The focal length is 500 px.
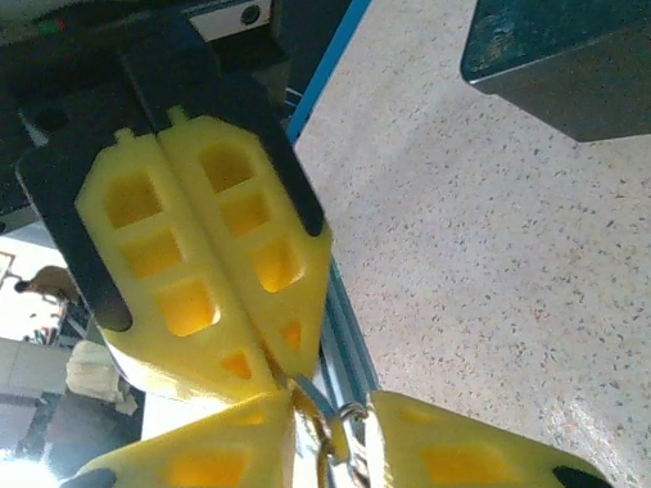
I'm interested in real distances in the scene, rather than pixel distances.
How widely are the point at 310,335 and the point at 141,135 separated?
0.172 feet

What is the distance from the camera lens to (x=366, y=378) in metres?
0.388

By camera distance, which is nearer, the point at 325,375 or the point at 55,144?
the point at 55,144

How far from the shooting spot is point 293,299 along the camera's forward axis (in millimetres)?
103

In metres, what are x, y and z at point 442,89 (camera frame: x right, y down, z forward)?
(0.097, -0.128, 0.412)

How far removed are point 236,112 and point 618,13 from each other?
0.493 ft

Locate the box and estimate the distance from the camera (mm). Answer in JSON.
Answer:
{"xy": [604, 18], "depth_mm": 179}

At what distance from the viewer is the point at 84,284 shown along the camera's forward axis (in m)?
0.091

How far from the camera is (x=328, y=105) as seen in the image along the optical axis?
0.626 metres

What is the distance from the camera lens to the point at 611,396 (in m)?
0.226

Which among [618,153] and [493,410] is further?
[493,410]

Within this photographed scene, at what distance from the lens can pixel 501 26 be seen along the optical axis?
229 mm

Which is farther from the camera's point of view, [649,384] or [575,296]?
[575,296]

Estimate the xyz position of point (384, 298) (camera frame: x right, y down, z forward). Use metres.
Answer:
(0.047, 0.043, 0.400)

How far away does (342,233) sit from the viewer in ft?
1.628

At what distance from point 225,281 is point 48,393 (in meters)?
5.334

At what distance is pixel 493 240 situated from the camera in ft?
1.034

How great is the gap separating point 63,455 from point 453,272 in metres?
3.184
